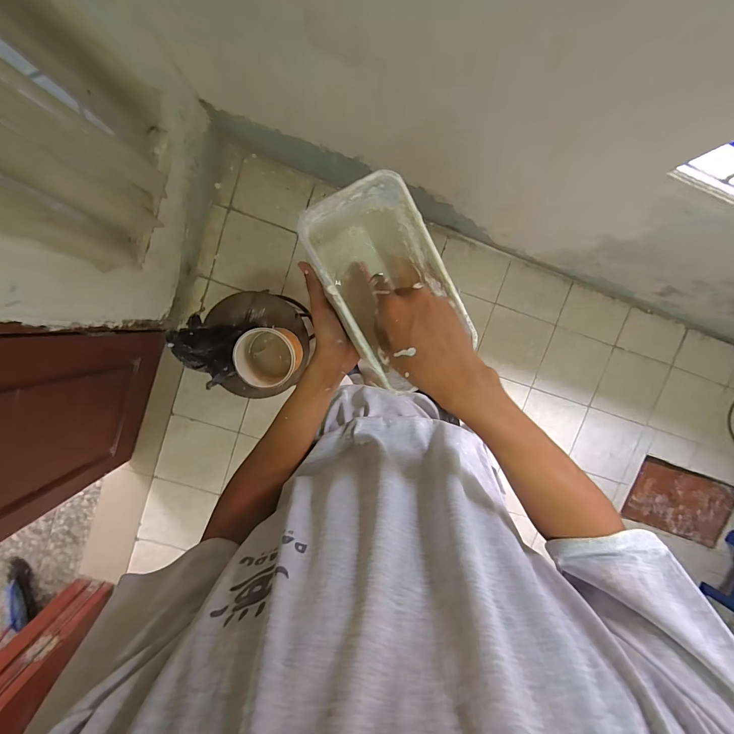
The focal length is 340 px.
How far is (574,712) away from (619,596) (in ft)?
0.477

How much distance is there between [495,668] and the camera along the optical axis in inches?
6.83

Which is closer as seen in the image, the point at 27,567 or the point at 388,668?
the point at 388,668

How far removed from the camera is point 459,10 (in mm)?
961

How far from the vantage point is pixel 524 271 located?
150.7 centimetres

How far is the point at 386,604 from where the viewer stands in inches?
8.30

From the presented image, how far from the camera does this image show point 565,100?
0.929 m

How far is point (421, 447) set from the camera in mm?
412

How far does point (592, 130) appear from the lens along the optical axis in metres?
0.918

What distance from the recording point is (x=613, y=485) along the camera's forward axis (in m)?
1.666

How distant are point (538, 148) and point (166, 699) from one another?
4.464 ft

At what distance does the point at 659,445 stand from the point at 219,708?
83.77 inches

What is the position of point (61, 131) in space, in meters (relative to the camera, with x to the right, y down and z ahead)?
(-0.610, -0.471, 0.684)

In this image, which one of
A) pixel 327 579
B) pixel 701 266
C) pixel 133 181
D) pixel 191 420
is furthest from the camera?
pixel 191 420

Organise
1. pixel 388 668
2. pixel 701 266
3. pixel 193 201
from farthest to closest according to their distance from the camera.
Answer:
pixel 193 201 → pixel 701 266 → pixel 388 668

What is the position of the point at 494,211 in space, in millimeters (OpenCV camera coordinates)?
(464, -564, 1241)

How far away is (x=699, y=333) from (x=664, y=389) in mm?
293

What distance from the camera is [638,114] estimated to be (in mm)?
819

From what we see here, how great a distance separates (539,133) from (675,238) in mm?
496

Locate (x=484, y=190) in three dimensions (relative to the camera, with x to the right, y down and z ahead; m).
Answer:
(0.417, -0.629, 1.218)

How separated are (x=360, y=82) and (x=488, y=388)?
1.281 meters

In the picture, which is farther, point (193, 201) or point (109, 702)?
point (193, 201)

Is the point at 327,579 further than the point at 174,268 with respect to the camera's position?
No
